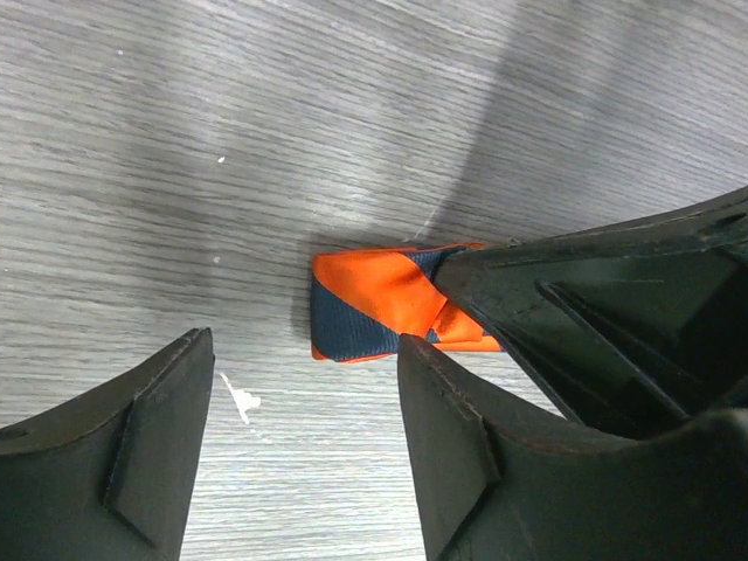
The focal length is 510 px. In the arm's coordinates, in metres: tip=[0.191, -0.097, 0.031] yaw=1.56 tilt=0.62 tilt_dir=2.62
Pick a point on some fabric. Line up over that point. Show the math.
Fabric: at (375, 300)
Spot straight below the gripper: (282, 316)
Error right in the picture ≈ 0.026 m
Error up in the picture ≈ 0.008 m
Picture right, in the arm's axes = (cos(yaw), sin(yaw)) = (cos(1.56), sin(1.56)) = (0.011, 1.000)
Picture up, in the arm's axes = (-sin(yaw), cos(yaw)) = (-1.000, 0.011)
Move = error right × picture right + error up × picture up = 0.026 × (0.011, 1.000) + 0.008 × (-1.000, 0.011) = (-0.008, 0.026) m
New position = tip + move = (0.191, -0.097) + (-0.008, 0.026) = (0.183, -0.071) m
Distance to move = √((-0.008)² + 0.026²) = 0.027 m
Lined up before moving (within 0.02 m)? 0.027 ≥ 0.02, so no
